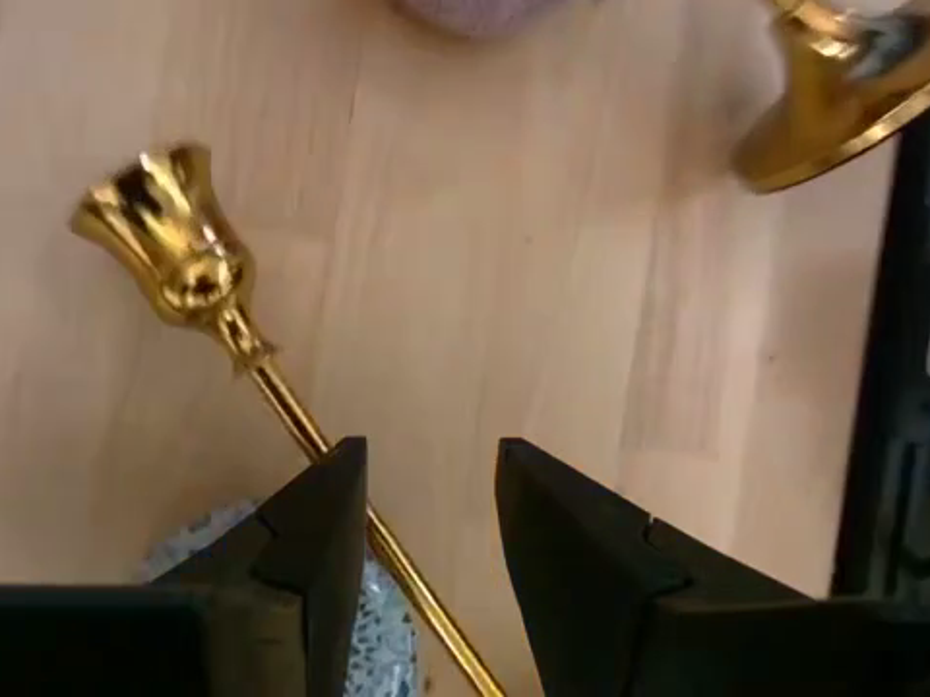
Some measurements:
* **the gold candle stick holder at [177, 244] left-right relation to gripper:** left
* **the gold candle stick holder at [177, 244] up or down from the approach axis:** up
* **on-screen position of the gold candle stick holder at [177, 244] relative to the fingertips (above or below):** above
